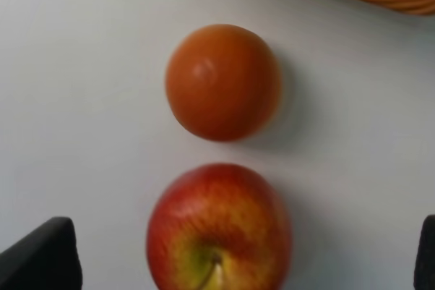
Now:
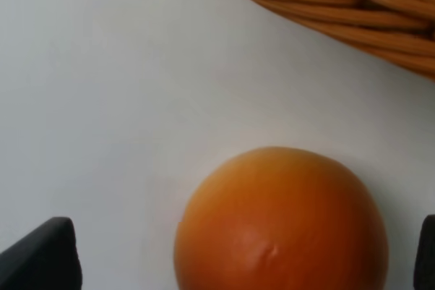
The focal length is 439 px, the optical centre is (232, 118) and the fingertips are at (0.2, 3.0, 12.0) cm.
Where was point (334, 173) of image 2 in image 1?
[247, 35]
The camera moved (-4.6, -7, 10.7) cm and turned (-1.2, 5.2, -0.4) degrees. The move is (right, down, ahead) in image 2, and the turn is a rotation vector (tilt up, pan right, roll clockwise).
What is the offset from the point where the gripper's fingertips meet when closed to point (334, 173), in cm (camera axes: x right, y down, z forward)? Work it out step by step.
Same point in image 1: (247, 35)
Lens distortion: small
Without the rotation = (247, 35) rotated by (1.2, -5.2, 0.4) degrees = (208, 25)
Shift in y = 25 - 173 = -148 px
Pixels from centre = 25 - 118 = -93 px
Depth = (focal length * move down - pixels from centre * move ahead) / shift = (439 * (-7) - (-93) * 10.7) / (-148) = (-3073 - (-995.1)) / (-148) = -2077.9 / (-148) = 14.0 cm
Right of the camera = (x - centre x) * depth / focal length = (334 - 232) * 14.0 / 439 = 3.3 cm
Down from the camera = (y - centre y) * depth / focal length = (173 - 118) * 14.0 / 439 = 1.8 cm
Offset = (right, down, depth) - fingertips = (3.3, 1.8, 14.0) - (0.2, 3.0, 12.0) = (3.1, -1.2, 2.0) cm
Would closing now pinch that exact spot? no
